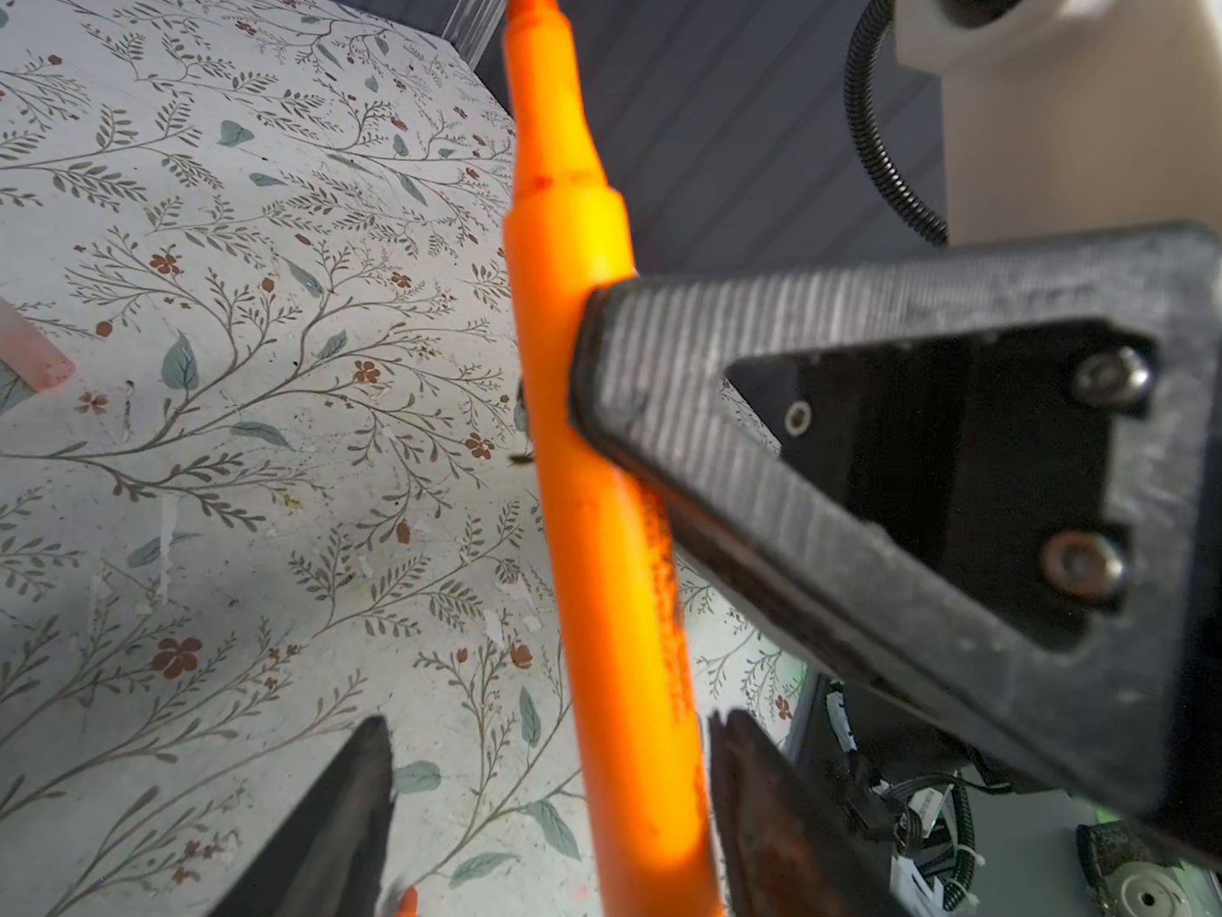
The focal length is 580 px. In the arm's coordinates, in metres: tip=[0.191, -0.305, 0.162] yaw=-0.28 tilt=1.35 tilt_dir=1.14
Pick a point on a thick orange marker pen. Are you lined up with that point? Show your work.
Thick orange marker pen: at (567, 222)
Going straight down, the gripper lands at: (549, 749)
Offset right in the image ≈ -0.039 m (measured in the arm's xy plane; from this camera angle, the point appears right of the landing spot)
Offset up in the image ≈ 0.025 m
Image right, in the arm's axes = (cos(yaw), sin(yaw)) = (cos(-0.28), sin(-0.28)) = (0.961, -0.276)
Image up, in the arm's axes = (-sin(yaw), cos(yaw)) = (0.276, 0.961)
Move = offset right * image right + offset up * image up = -0.039 * (0.961, -0.276) + 0.025 * (0.276, 0.961) = (-0.031, 0.035) m
Goal = tip + move = (0.191, -0.305) + (-0.031, 0.035) = (0.160, -0.270) m
Distance to move = sqrt((-0.031)^2 + 0.035^2) = 0.047 m
Lined up (within 0.02 m)? 0.047 >= 0.02, so no
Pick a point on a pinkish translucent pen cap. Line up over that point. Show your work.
Pinkish translucent pen cap: at (5, 333)
Going straight down, the gripper lands at: (549, 749)
Offset right in the image ≈ -0.155 m
Offset up in the image ≈ 0.147 m
Image right, in the arm's axes = (cos(yaw), sin(yaw)) = (cos(-0.28), sin(-0.28)) = (0.961, -0.276)
Image up, in the arm's axes = (-sin(yaw), cos(yaw)) = (0.276, 0.961)
Move = offset right * image right + offset up * image up = -0.155 * (0.961, -0.276) + 0.147 * (0.276, 0.961) = (-0.108, 0.184) m
Goal = tip + move = (0.191, -0.305) + (-0.108, 0.184) = (0.083, -0.121) m
Distance to move = sqrt((-0.108)^2 + 0.184^2) = 0.213 m
Lined up before the move (within 0.02 m)? 0.213 >= 0.02, so no
